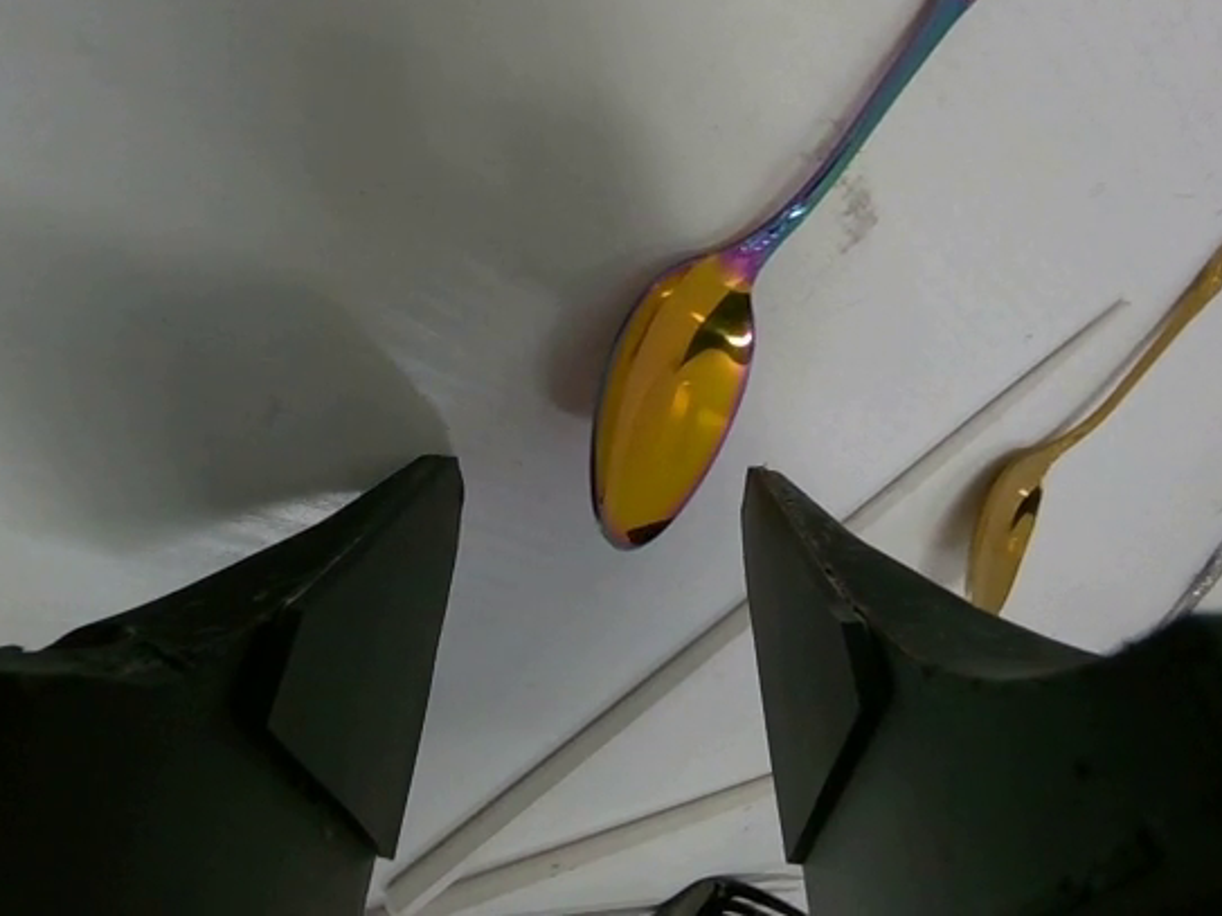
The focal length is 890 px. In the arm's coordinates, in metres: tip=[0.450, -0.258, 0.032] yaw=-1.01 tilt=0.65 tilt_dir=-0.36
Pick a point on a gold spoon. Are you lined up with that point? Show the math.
Gold spoon: at (1013, 500)
Spot straight below the gripper: (590, 479)
Offset right in the image ≈ 0.128 m
Offset up in the image ≈ -0.054 m
Image right, in the arm's axes = (cos(yaw), sin(yaw)) = (cos(-1.01), sin(-1.01)) = (0.532, -0.847)
Image up, in the arm's axes = (-sin(yaw), cos(yaw)) = (0.847, 0.532)
Move = offset right · image right + offset up · image up = 0.128 · (0.532, -0.847) + (-0.054) · (0.847, 0.532) = (0.022, -0.137) m
Target = tip + move = (0.450, -0.258) + (0.022, -0.137) = (0.472, -0.395) m
Distance to move = √(0.022² + (-0.137)²) = 0.139 m
Lined up (within 0.02 m)? 0.139 ≥ 0.02, so no
